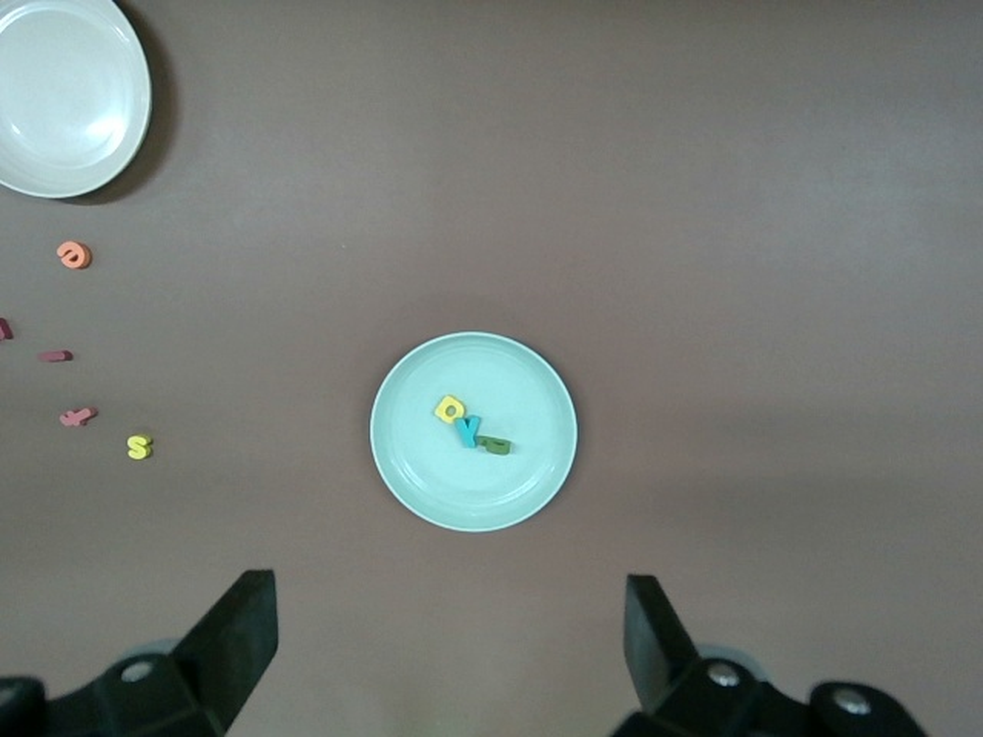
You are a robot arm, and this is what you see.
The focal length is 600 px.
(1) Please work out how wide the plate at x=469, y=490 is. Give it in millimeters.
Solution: Approx. 200 mm.
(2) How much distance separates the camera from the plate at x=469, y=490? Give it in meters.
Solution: Approx. 0.604 m.
